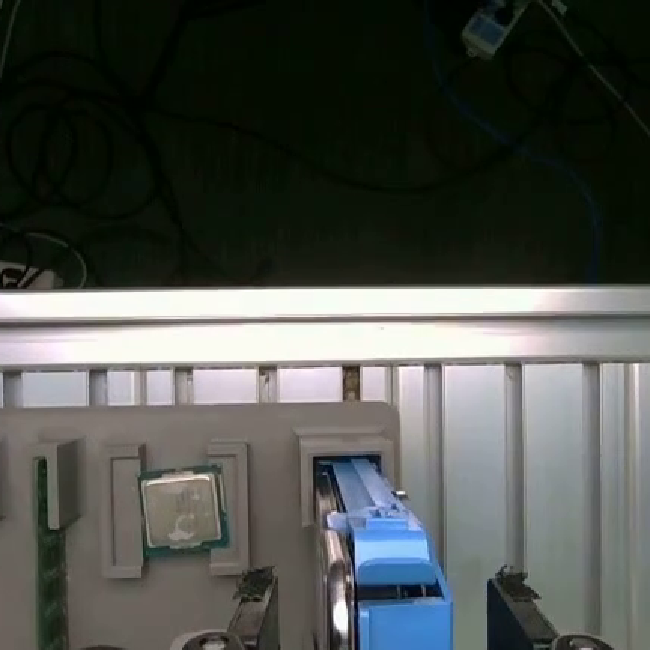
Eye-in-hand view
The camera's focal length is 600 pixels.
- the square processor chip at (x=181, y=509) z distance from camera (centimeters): 26.0
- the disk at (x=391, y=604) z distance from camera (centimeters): 12.8
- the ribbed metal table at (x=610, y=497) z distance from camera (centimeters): 29.4
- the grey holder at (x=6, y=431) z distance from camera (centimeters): 26.5
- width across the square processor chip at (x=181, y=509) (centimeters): 3.7
